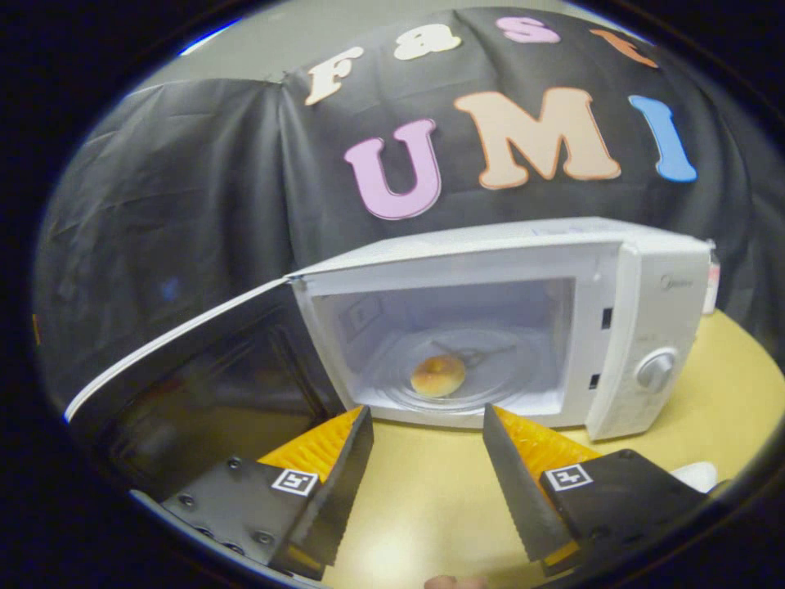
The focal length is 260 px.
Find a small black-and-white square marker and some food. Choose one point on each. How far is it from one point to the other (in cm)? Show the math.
Small black-and-white square marker: at (294, 481), depth ≈ 5.9 cm
Food: at (437, 375), depth ≈ 33.6 cm
Gap in the image plane ≈ 7.4 cm
Depth gap = 33.6 − 5.9 = 27.7 cm
Total distance = √(gap in the image plane² + depth gap²) = √(7.4² + 27.7²) = 28.7 cm
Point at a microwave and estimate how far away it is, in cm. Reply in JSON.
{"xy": [507, 270], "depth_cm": 21.4}
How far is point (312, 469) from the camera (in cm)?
7.5
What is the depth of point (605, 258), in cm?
17.8
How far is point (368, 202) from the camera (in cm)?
69.2
